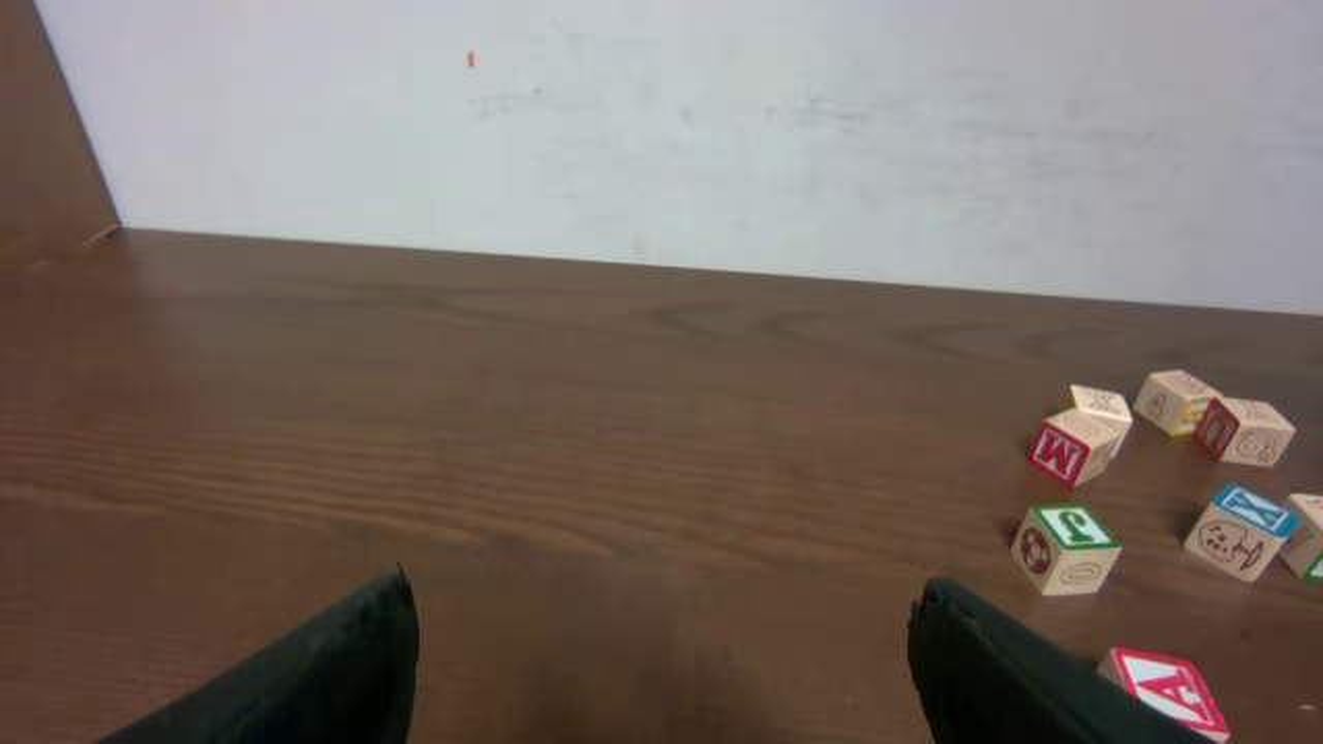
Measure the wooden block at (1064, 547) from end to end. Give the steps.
Physical size ≈ 4.1 cm
Endpoints: (1032, 580), (1095, 517)
Apparent size = sqrt((1095 - 1032)^2 + (580 - 517)^2) = 89 px
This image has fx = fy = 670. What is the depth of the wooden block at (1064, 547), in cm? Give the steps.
Depth = focal length * physical size / apparent size = 670 * 4.1 / 89 = 30.9 cm
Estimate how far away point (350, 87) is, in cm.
55.0
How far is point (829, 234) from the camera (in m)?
0.586
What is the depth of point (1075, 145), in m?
0.536
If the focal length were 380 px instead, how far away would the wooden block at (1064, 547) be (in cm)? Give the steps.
Depth = focal length * physical size / apparent size = 380 * 4.1 / 89 = 17.5 cm
